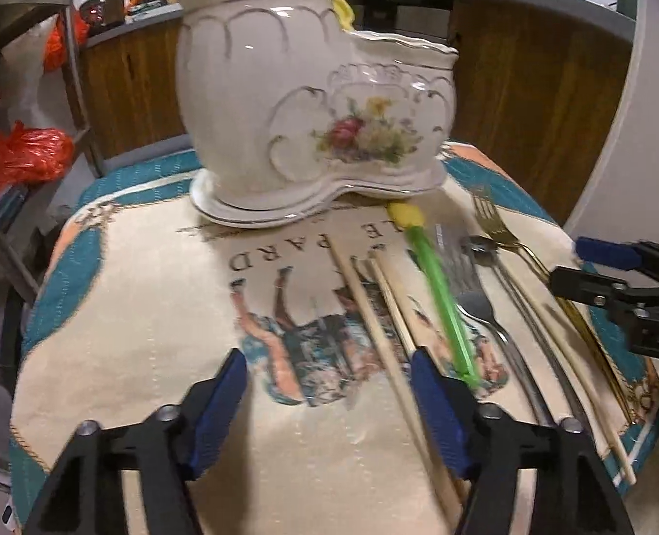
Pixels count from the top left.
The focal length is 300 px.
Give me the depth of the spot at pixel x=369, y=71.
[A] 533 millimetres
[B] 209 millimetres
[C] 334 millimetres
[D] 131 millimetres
D
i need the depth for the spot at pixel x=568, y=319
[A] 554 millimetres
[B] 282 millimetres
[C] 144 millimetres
C
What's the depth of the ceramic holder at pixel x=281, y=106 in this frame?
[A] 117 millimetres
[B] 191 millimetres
A
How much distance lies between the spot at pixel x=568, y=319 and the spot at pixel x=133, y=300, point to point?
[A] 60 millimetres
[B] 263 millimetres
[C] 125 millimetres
B
